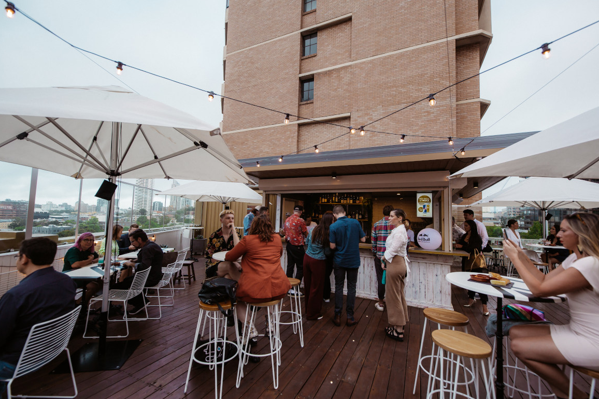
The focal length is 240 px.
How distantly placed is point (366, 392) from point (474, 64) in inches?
427

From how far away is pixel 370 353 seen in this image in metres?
3.14

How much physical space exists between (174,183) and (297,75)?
329 inches

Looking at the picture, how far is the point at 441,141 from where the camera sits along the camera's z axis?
15.7 ft

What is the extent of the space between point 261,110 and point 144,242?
8.94m

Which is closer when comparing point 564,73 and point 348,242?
point 348,242

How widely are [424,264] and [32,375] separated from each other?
596 cm

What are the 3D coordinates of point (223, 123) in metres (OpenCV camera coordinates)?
(-4.16, -4.12, 12.87)

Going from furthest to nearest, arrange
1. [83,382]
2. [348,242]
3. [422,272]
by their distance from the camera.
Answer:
1. [422,272]
2. [348,242]
3. [83,382]

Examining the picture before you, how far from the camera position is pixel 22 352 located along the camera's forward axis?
1.78m

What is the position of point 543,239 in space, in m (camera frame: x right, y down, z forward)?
(10.11, 1.68, 9.72)

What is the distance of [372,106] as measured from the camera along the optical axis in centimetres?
925

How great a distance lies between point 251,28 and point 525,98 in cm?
1227

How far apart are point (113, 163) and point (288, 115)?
434 centimetres

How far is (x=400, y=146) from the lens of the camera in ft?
16.7

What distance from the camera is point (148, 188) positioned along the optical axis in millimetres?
10015

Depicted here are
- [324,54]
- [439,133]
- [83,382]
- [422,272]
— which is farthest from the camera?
[324,54]

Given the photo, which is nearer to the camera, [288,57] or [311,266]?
[311,266]

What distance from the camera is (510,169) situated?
2612mm

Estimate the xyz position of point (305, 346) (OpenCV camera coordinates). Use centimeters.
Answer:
(8, 204, 326)

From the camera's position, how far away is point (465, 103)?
27.8 feet

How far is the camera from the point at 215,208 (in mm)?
12694

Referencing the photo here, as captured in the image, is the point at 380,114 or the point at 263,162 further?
the point at 380,114
